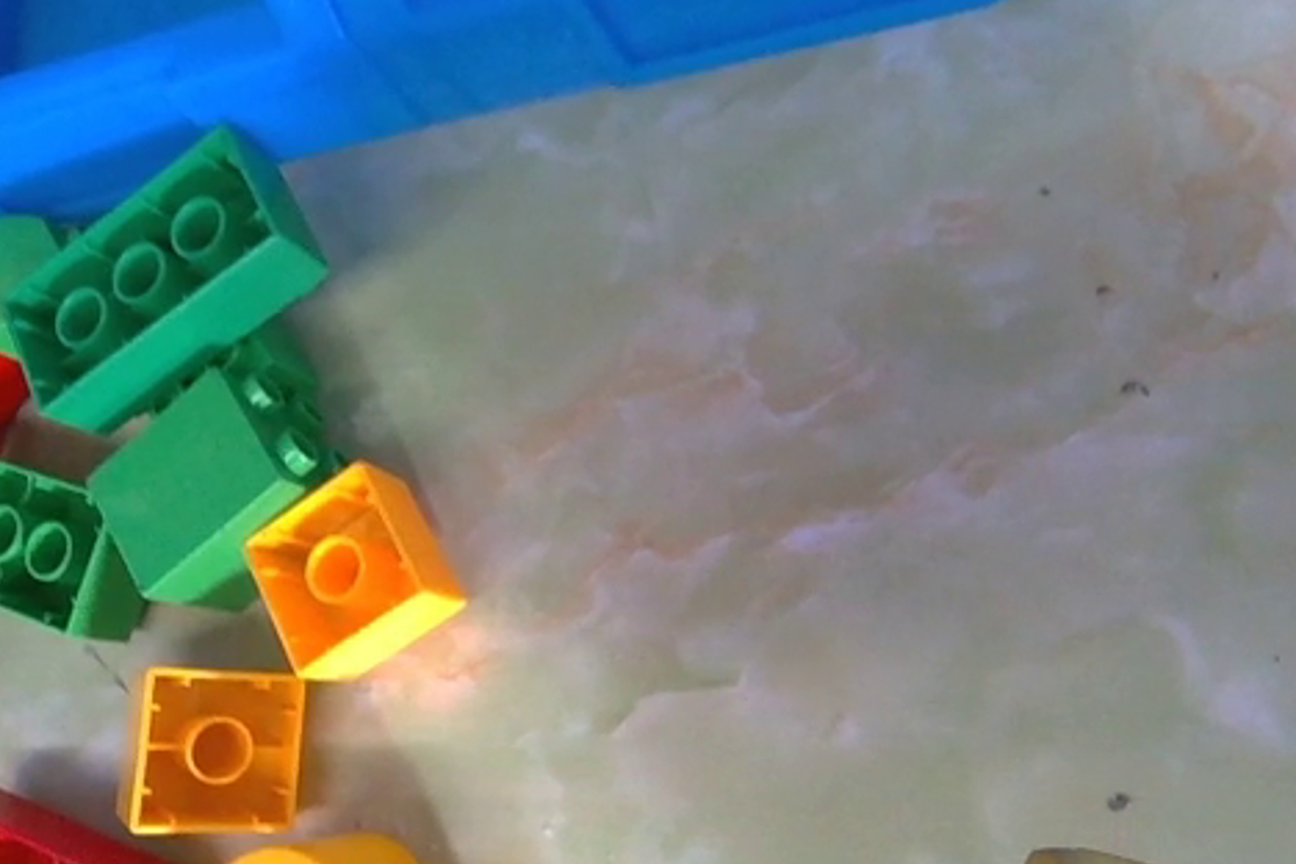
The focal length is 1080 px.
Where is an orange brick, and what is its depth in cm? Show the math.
Location: (353, 571)
Opposite edges: (275, 622), (426, 525)
Span in pixels = √((426 − 275)² + (622 − 525)²) = 179 px
Physical span ≈ 3.5 cm
Distance = focal length × physical span ÷ span in pixels = 1080 × 3.5 ÷ 179 = 21.1 cm
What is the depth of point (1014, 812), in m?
0.184
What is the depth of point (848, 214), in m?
0.215
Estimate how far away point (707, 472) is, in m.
0.214
